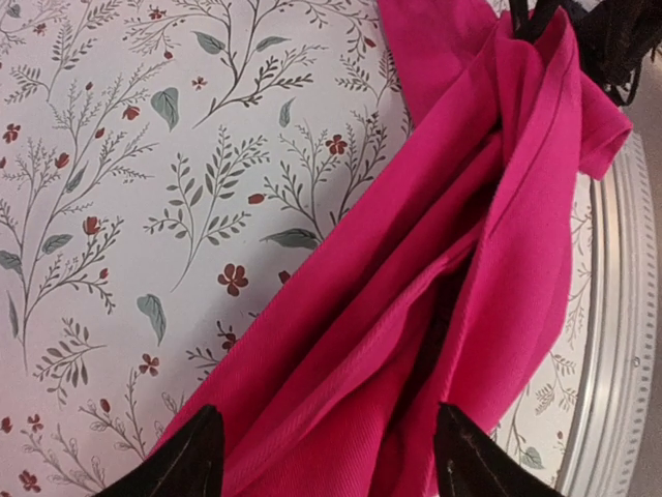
How far should you strafe to line up with the magenta cloth at (470, 204)? I need it in inches. Format: JSON Count left as positive.
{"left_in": -3.1}
Distance the end effector must still advance to come level with the magenta cloth at (470, 204)? I need it in inches. Format: JSON
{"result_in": 4.5}
Looking through the gripper camera, what's the vertical distance between the gripper's aim line and the magenta cloth at (470, 204)? I need it in inches. Format: JSON Use signs: + is down.
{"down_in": -1.1}
